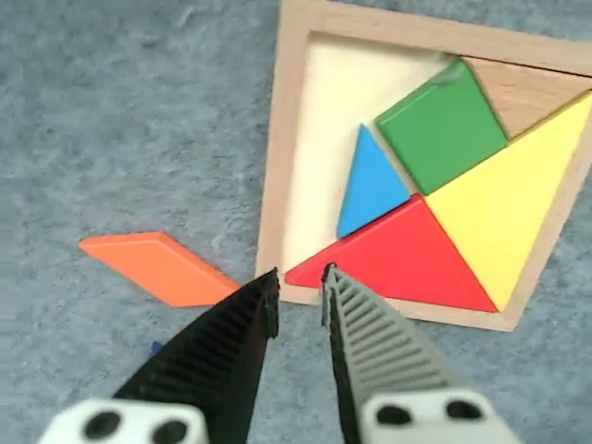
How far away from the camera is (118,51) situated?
15.3 centimetres

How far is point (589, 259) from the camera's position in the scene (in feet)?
0.61

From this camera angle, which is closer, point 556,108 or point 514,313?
point 556,108

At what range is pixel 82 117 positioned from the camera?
0.16m

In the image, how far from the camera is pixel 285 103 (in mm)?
154

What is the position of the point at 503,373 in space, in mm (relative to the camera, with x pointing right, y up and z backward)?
(106, -77, -214)

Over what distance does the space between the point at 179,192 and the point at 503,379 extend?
0.19m

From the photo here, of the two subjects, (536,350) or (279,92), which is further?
(536,350)

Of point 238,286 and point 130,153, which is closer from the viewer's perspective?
point 130,153

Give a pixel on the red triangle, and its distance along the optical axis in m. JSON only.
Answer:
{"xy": [407, 264], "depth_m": 0.177}

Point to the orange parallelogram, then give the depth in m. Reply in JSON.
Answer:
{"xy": [158, 266], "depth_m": 0.181}

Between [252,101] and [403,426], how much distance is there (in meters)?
0.12

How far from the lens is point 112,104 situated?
0.16 meters

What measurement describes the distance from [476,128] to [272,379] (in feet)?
0.52

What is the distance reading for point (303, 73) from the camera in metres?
0.15

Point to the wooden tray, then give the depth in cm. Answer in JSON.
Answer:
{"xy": [294, 111], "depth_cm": 15.7}

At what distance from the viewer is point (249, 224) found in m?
0.18

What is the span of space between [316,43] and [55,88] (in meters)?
0.10

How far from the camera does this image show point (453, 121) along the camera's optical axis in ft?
0.49

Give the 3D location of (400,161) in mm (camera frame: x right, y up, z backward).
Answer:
(40, 23, -159)
